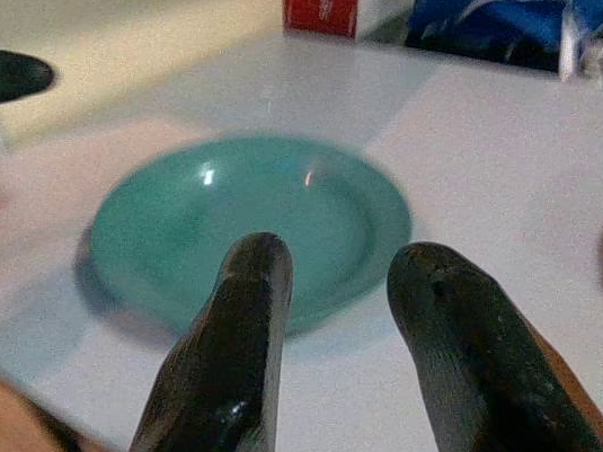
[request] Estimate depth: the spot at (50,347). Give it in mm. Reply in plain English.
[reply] 264 millimeters.
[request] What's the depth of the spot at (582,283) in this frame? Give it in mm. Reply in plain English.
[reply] The depth is 304 millimeters.
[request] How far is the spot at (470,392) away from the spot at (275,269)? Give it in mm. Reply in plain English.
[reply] The distance is about 40 millimeters.
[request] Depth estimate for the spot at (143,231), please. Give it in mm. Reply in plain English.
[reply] 320 millimeters, roughly.
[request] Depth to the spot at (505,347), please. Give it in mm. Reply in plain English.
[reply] 63 millimeters or so.
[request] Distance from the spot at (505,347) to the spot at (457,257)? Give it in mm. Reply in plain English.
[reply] I get 26 millimeters.
